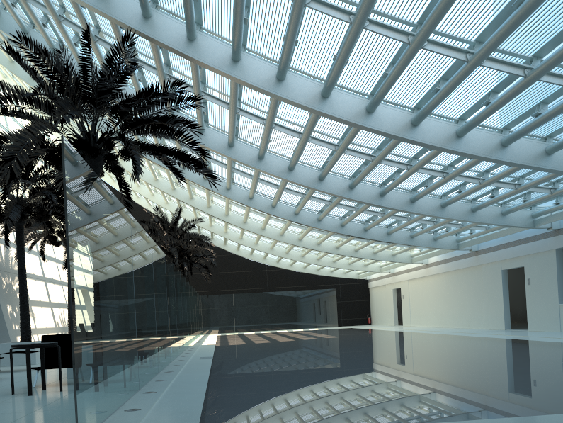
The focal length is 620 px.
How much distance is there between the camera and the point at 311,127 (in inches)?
581

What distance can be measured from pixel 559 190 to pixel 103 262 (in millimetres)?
12978

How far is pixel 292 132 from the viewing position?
52.5 ft

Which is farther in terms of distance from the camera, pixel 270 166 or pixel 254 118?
pixel 270 166

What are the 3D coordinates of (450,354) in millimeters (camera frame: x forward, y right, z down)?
(13126, 3655, 3080)

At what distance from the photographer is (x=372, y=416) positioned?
5.87 m

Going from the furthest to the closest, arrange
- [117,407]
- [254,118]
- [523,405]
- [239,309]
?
1. [239,309]
2. [254,118]
3. [117,407]
4. [523,405]

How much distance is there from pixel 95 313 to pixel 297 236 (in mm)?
24883

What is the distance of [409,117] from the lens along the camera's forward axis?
13011 millimetres

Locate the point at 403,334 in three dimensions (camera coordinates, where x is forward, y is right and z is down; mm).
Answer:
(25376, 5087, 5082)

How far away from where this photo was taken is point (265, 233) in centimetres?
3077

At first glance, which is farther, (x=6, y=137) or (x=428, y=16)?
(x=6, y=137)

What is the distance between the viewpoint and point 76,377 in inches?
202

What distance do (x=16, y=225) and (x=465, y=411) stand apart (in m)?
15.4

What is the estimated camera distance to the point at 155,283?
12.2m

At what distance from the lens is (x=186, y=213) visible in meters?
36.6

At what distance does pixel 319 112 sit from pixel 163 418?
8052 millimetres

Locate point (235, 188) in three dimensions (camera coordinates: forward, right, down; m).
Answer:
(24.79, -1.82, -0.86)

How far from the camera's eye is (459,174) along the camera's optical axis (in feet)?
51.0

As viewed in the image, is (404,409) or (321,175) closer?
(404,409)

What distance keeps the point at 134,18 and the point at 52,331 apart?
58.5 feet

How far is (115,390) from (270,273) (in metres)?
36.4

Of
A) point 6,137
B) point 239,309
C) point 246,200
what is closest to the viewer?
point 6,137
